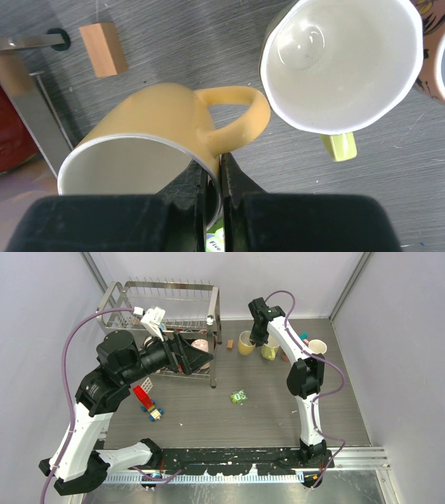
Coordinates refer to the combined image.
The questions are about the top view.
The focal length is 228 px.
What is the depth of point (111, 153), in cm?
14.4
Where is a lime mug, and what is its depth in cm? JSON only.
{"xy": [338, 146], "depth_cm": 15.8}
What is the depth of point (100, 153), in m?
0.13
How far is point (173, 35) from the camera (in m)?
0.23
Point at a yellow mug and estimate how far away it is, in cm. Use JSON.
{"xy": [153, 117], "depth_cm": 11.0}
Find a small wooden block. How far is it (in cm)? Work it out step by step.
Position in the image: (104, 48)
Opposite edges: (88, 54), (121, 43)
Span in the image = √((121 − 88)² + (54 − 43)²) = 35 px
Actual span ≈ 3.4 cm
Distance = focal length × actual span ÷ span in the image = 228 × 3.4 ÷ 35 = 22.1 cm
